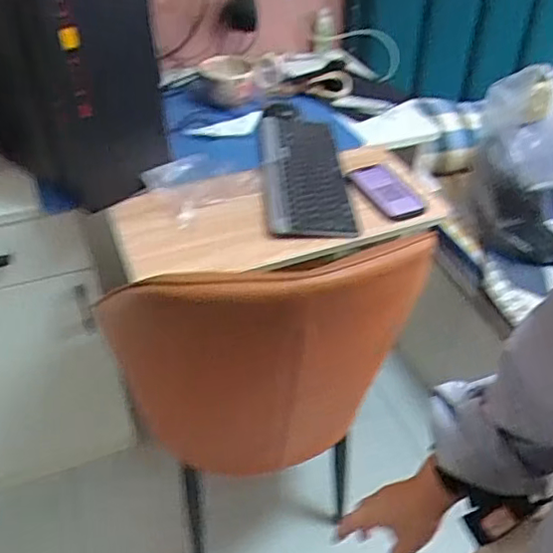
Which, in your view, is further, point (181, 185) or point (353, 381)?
point (181, 185)

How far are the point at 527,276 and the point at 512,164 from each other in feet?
0.820

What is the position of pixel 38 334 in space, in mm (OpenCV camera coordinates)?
(-470, 114, 1163)

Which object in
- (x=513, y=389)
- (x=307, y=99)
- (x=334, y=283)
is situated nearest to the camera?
(x=513, y=389)

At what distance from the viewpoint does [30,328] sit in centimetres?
114.2

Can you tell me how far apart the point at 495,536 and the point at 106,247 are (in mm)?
787

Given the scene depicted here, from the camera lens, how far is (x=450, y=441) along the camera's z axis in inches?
19.76

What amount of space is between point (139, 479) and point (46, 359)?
0.509 meters

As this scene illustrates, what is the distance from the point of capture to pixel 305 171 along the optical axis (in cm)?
102.5

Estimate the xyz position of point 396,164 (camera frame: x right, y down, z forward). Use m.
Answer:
(0.223, -0.209, 1.050)

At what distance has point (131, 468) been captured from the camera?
1551mm

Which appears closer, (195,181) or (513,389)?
(513,389)

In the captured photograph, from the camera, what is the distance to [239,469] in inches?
38.94

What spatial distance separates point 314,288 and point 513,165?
781 millimetres

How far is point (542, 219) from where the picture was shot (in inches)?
47.79

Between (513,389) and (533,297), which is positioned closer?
(513,389)

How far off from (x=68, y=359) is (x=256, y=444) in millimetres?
531

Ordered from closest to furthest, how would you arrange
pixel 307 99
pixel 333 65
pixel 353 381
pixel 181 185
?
pixel 353 381, pixel 181 185, pixel 307 99, pixel 333 65

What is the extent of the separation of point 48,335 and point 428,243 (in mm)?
827

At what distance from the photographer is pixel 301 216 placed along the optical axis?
0.917 metres

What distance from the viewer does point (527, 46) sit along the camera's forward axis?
1.718 meters

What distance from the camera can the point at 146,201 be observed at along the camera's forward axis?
0.983m

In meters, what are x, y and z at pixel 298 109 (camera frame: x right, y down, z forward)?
(0.048, -0.357, 1.213)
